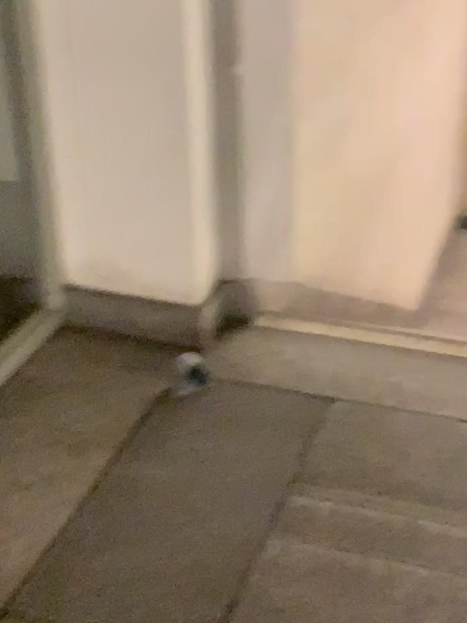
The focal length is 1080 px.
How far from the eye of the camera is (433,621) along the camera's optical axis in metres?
1.79

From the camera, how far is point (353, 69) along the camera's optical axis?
9.22 feet

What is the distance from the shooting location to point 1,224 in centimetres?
278

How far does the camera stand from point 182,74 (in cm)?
231

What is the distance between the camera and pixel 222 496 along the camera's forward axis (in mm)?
2082

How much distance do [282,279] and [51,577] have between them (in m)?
1.30

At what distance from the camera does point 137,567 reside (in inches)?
75.6

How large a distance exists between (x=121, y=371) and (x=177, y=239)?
1.07ft

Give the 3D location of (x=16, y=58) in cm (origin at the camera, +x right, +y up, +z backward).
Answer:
(-51, 60, -252)

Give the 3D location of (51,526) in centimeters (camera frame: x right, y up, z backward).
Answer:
(-33, -39, -201)

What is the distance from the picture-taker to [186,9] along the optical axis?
88.5 inches

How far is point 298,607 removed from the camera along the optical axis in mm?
1824

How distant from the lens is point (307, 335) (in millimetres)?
2564

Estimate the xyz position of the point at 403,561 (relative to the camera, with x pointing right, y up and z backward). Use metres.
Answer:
(0.30, -0.43, -1.91)
